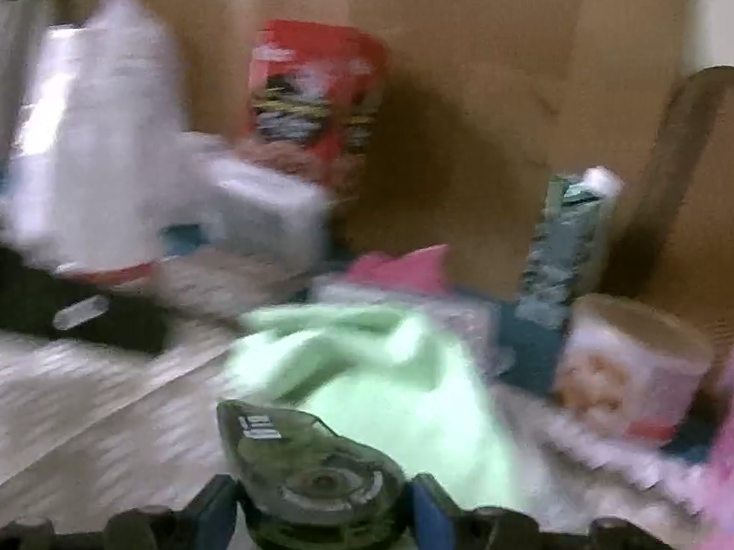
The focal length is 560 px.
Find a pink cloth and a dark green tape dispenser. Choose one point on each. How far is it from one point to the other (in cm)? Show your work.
Pink cloth: pixel (402, 265), depth ≈ 29.3 cm
Dark green tape dispenser: pixel (313, 466), depth ≈ 13.3 cm
Gap in the image plane ≈ 8.8 cm
Depth gap = 29.3 - 13.3 = 16.0 cm
Straight-line distance = √(gap in the image plane² + depth gap²) = √(8.8² + 16.0²) = 18.3 cm
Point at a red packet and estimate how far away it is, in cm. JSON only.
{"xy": [313, 94], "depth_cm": 39.3}
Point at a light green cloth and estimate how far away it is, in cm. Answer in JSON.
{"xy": [380, 369], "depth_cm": 22.4}
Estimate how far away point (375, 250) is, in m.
0.534
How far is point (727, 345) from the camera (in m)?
0.373
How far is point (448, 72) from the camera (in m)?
0.440
